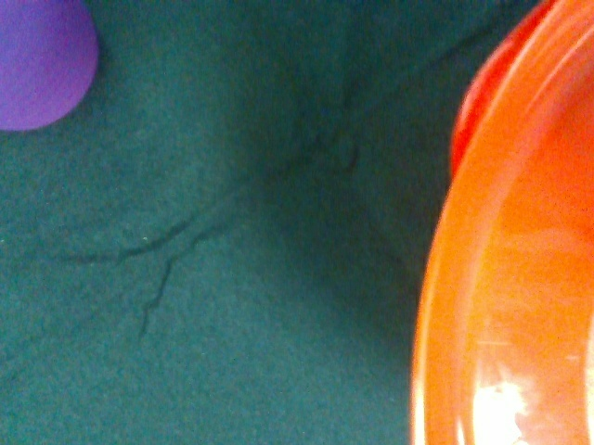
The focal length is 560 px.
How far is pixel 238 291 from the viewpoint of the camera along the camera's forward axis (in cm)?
20.9

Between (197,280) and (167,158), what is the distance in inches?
1.84

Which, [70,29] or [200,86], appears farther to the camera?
[200,86]

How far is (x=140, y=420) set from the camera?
21.0 centimetres

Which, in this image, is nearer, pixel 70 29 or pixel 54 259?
pixel 70 29

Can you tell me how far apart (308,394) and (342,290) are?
4.0 cm

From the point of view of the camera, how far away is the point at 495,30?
0.676ft

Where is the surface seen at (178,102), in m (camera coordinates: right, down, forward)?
(-0.044, -0.045, 0.209)

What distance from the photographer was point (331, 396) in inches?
8.17

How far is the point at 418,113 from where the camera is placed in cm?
20.7

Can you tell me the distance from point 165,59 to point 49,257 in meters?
0.085

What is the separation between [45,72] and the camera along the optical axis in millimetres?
170

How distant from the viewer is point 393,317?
0.679 ft

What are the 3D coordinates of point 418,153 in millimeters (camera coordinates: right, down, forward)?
(44, -26, 207)

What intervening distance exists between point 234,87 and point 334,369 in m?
0.110

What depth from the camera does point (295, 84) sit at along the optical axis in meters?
0.208

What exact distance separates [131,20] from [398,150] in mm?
109

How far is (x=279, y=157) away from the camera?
0.208 m

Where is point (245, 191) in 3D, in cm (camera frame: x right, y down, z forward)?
(-2.0, -1.2, 20.9)

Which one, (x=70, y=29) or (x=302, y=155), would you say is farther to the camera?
(x=302, y=155)

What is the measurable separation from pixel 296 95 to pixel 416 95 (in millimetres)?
44
